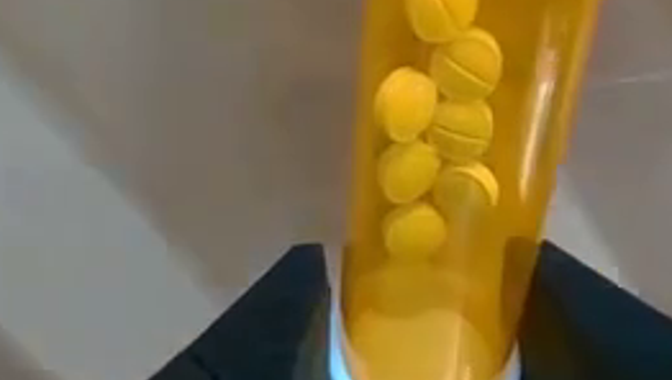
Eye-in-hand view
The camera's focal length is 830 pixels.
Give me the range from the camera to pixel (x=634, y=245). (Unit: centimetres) Approximately 12.1 cm
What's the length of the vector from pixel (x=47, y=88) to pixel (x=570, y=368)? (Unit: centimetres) Approximately 7.1 cm
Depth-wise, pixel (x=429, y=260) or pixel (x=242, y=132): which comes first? Pixel (x=429, y=260)
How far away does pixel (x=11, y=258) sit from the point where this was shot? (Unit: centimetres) Approximately 12.5 cm
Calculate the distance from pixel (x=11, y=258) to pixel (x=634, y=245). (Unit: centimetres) Approximately 9.2 cm
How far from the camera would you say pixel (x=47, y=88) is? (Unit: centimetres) Approximately 10.6 cm
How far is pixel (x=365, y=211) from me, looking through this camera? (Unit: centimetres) Approximately 9.1 cm
